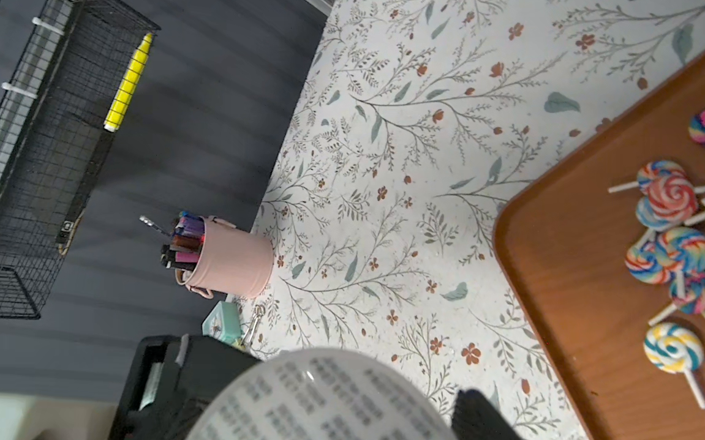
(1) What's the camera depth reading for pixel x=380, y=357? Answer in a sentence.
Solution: The range from the camera to pixel x=380, y=357 is 434 millimeters.
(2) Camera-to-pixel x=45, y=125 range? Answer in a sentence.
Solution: The camera is separated from pixel x=45, y=125 by 539 millimeters.
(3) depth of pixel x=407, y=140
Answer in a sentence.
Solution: The depth of pixel x=407, y=140 is 484 millimeters.
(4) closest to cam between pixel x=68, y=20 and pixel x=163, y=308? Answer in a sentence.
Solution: Pixel x=68, y=20 and pixel x=163, y=308 differ in depth, and the closer of them is pixel x=68, y=20.
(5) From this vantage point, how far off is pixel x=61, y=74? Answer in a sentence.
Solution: Pixel x=61, y=74 is at a depth of 536 millimeters.
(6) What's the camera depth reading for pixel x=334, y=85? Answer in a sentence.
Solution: The camera sees pixel x=334, y=85 at a depth of 633 millimeters.
